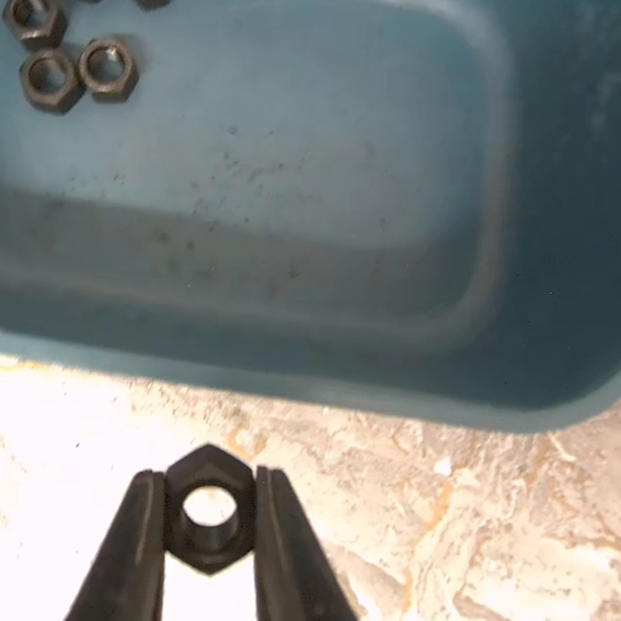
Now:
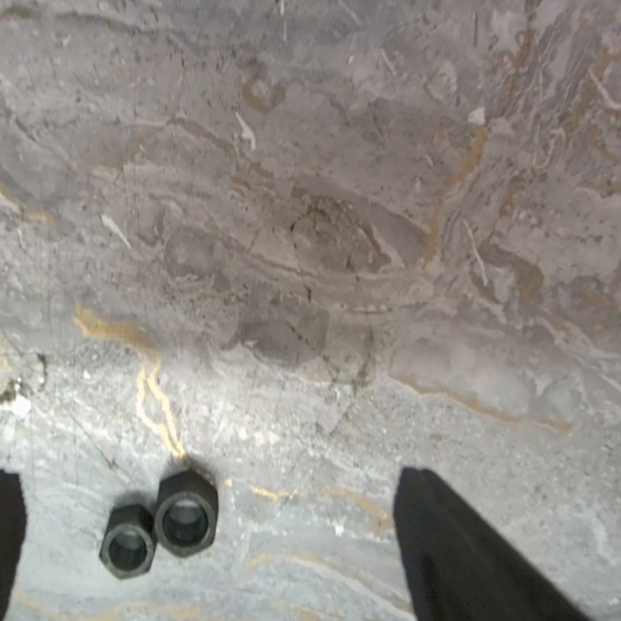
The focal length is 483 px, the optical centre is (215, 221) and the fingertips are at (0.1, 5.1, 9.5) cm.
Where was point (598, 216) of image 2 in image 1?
[565, 568]
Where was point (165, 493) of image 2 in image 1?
out of view
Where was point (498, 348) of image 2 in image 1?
out of view
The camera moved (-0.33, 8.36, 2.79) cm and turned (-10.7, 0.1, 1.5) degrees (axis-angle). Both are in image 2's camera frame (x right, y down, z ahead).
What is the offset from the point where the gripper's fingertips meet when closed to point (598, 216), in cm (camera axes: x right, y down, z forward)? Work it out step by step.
Same point in image 1: (565, 568)
Lens distortion: small, but non-square pixels can throw off triangulation
Depth ≈ 17.1 cm
Right of the camera = (x − centre x) × depth ÷ focal length = (598 − 215) × 17.1 ÷ 483 = 13.6 cm
Down from the camera = (y − centre y) × depth ÷ focal length = (216 − 221) × 17.1 ÷ 483 = -0.2 cm
From the fingertips = (right, down, depth) − fingertips = (13.6, -0.2, 17.1) − (0.1, 5.1, 9.5) = (13.5, -5.3, 7.6) cm
Would the fingertips close on that exact spot? no
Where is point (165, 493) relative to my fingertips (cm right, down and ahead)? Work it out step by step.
Same point in image 1: out of view, so can't triangulate
Depth ≈ 16.3 cm
Right of the camera ≈ -1.7 cm
Down from the camera ≈ 8.6 cm
From the fingertips = (right, down, depth) − fingertips = (-1.7, 8.6, 16.3) − (0.1, 5.1, 9.5) = (-1.8, 3.5, 6.8) cm
Would the fingertips close on that exact spot? no
